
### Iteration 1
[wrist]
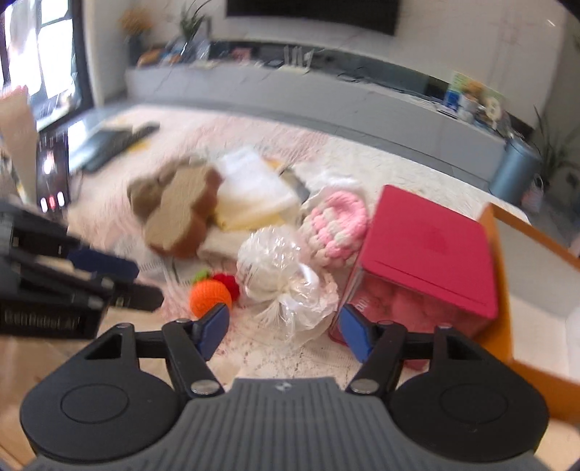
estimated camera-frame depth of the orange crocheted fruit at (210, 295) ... 0.25 m
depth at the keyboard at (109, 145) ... 0.49 m

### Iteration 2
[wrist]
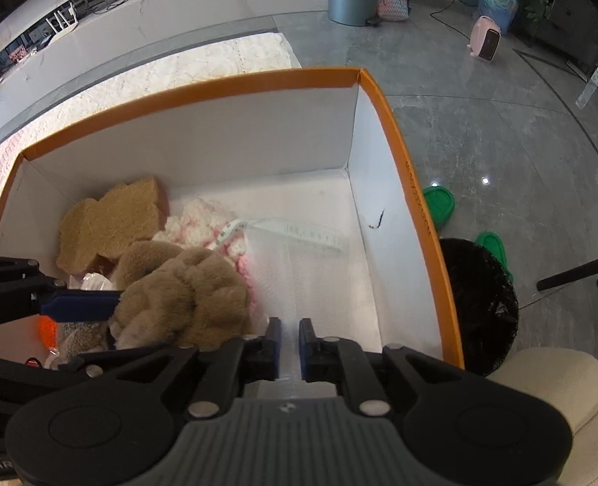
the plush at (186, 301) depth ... 0.15 m

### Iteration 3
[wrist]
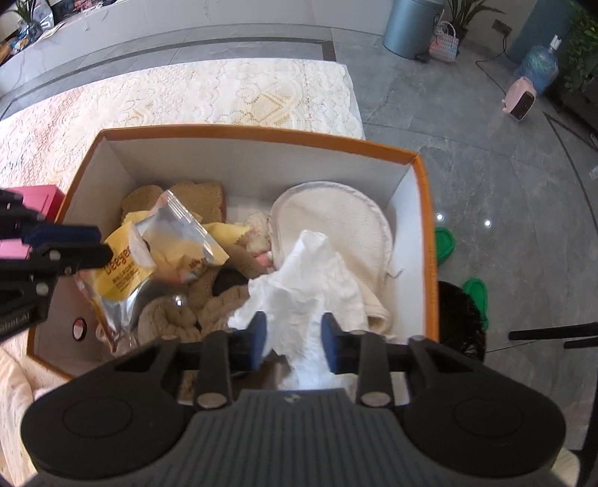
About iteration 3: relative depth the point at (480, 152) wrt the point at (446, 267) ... 0.18 m
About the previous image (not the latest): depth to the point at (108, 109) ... 0.16 m
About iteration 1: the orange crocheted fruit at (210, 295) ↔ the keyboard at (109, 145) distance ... 0.49 m
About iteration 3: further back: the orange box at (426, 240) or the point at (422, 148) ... the point at (422, 148)
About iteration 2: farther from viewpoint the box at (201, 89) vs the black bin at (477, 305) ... the black bin
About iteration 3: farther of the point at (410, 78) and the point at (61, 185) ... the point at (410, 78)
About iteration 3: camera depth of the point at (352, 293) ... 0.22 m
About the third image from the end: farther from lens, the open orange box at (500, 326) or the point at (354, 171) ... the point at (354, 171)
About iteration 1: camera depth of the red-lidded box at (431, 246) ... 0.20 m
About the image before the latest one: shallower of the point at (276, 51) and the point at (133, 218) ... the point at (133, 218)
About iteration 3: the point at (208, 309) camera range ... 0.20 m
